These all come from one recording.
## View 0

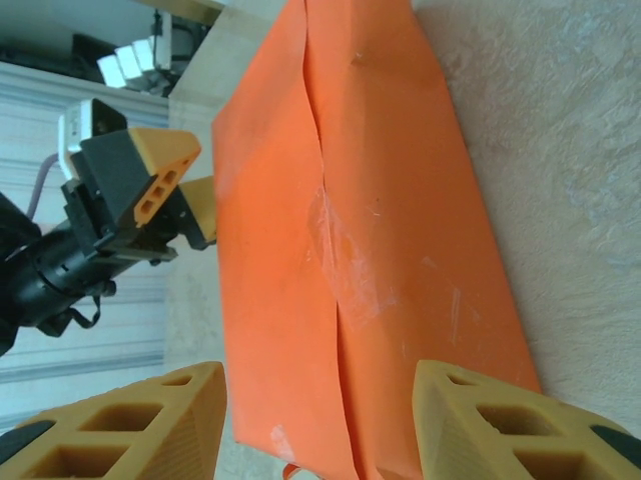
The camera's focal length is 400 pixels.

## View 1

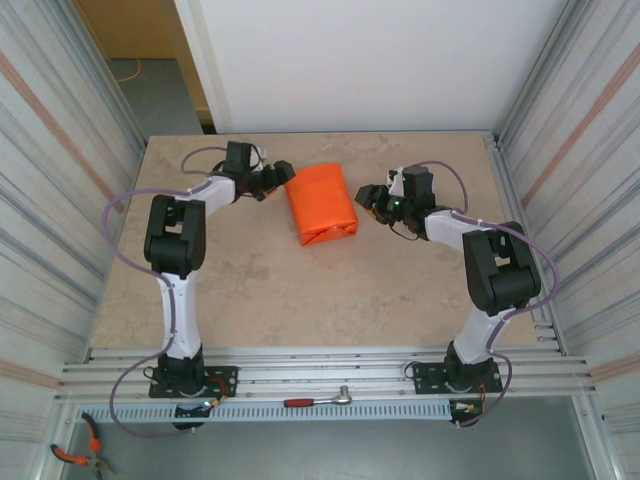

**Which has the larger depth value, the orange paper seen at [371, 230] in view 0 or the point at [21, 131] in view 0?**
the point at [21, 131] in view 0

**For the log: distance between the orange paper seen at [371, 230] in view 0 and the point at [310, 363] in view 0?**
0.061 m

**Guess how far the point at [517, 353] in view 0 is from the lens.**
0.148 m

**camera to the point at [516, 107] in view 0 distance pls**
0.164 m

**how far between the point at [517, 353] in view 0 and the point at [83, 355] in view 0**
0.722 m

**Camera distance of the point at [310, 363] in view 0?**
0.161 m

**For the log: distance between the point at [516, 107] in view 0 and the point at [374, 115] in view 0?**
0.062 m

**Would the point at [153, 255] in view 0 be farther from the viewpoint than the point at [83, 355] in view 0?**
nope

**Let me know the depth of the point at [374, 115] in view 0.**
0.156 m

